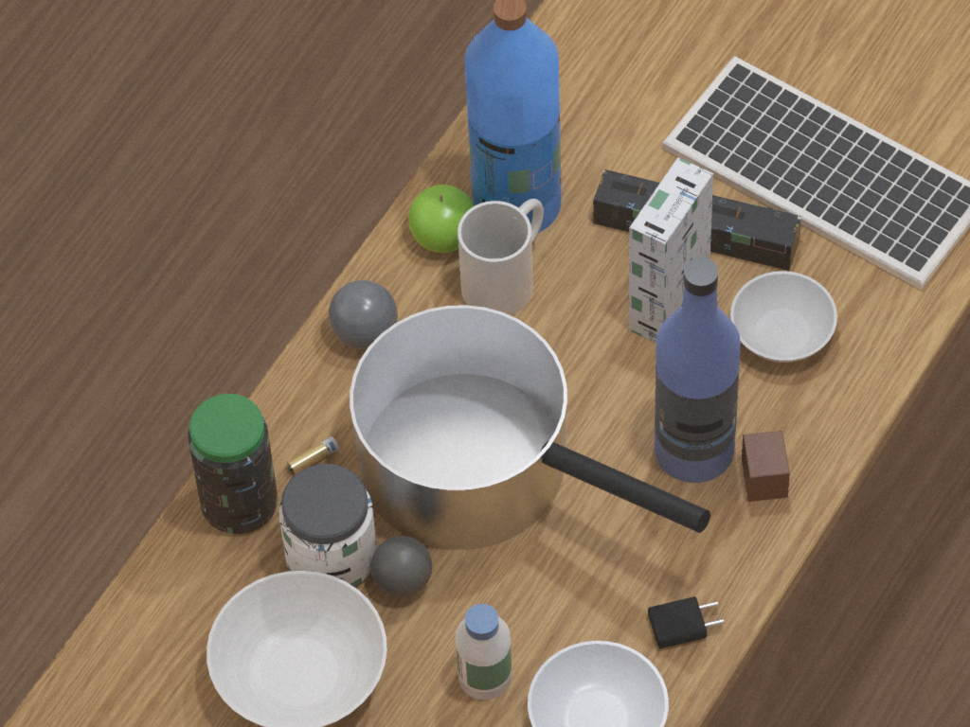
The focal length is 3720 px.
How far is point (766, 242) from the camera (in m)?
3.590
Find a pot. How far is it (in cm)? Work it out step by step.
Location: (475, 431)
Opposite edges: (520, 321), (534, 521)
Apparent span = √((534 - 520)² + (521 - 321)²) = 200 px
Physical span ≈ 18.7 cm
Distance from the camera = focal length × physical span / apparent span = 3720 × 18.7 / 200 = 347.8 cm
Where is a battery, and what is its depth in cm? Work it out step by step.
Location: (313, 455)
Opposite edges: (289, 469), (335, 442)
Apparent span = √((335 - 289)² + (469 - 442)²) = 53 px
Physical span ≈ 5.2 cm
Distance from the camera = focal length × physical span / apparent span = 3720 × 5.2 / 53 = 365.0 cm
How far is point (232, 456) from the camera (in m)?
3.360
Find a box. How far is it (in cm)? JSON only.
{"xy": [728, 221], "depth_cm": 360.2}
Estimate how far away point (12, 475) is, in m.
4.501
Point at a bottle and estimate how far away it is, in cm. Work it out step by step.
Location: (696, 381)
Opposite edges: (655, 368), (738, 371)
Apparent span = √((738 - 655)² + (371 - 368)²) = 83 px
Physical span ≈ 7.5 cm
Distance from the camera = focal length × physical span / apparent span = 3720 × 7.5 / 83 = 336.1 cm
